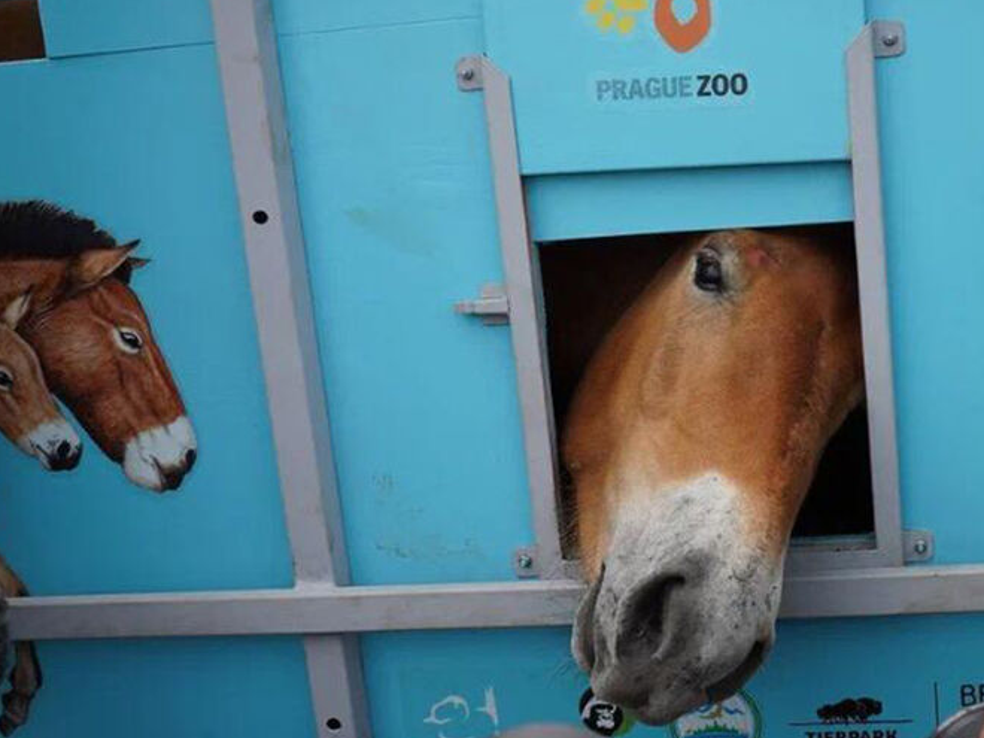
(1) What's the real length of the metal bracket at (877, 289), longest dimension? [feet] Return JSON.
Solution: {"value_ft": 1.5}
